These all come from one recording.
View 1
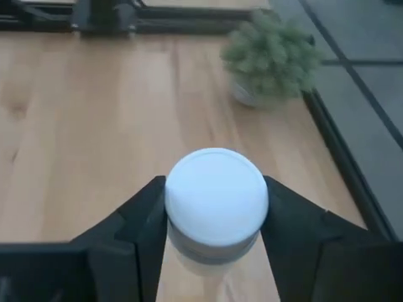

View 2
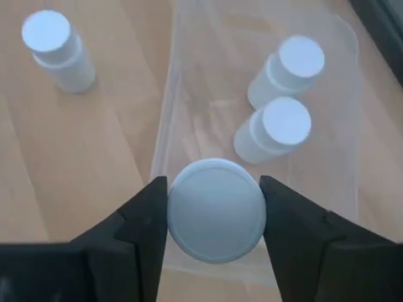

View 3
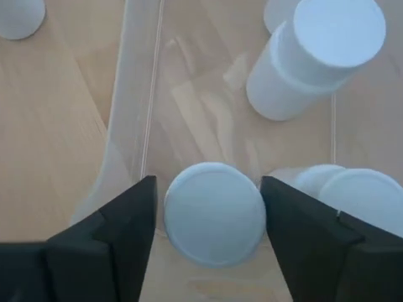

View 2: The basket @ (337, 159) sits 10.8 inches from the camera.
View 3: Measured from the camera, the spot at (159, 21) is 7.3 inches away.
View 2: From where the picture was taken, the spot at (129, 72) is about 10.5 inches away.
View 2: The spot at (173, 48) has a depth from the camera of 11.0 inches.
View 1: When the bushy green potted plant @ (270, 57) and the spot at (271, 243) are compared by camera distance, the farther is the bushy green potted plant @ (270, 57).
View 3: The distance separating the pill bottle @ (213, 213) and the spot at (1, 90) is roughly 6.7 inches.
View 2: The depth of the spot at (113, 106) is 10.1 inches.
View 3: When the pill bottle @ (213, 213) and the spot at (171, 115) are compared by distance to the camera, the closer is the pill bottle @ (213, 213).
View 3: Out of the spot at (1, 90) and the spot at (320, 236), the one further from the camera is the spot at (1, 90).
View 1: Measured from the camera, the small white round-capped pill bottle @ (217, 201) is 3.8 inches away.
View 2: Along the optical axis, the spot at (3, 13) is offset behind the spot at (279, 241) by 7.1 inches.
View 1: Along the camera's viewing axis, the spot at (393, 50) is 96.5 inches out.
